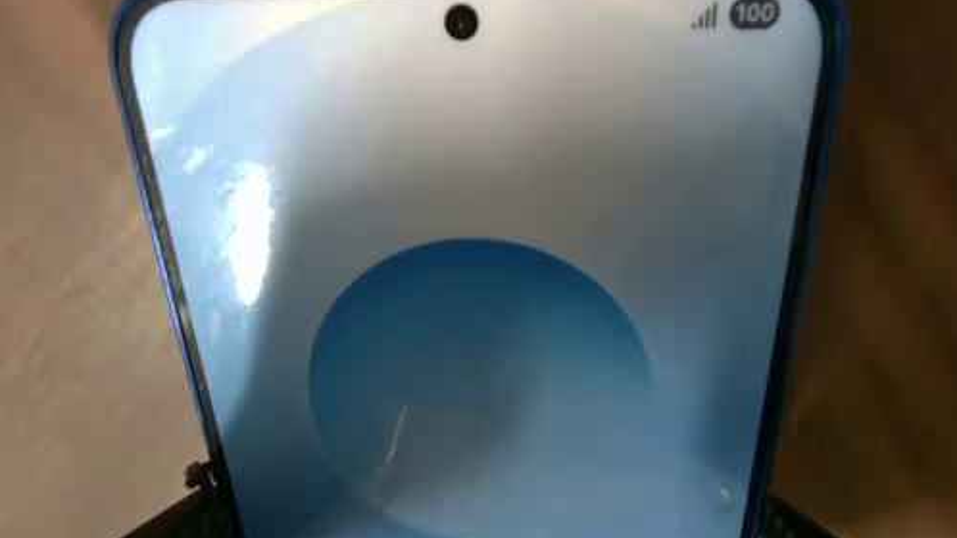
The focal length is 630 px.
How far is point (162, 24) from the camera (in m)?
0.063
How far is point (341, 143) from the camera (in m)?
0.068
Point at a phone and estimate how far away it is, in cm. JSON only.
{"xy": [479, 162], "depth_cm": 6.8}
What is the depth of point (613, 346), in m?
0.075
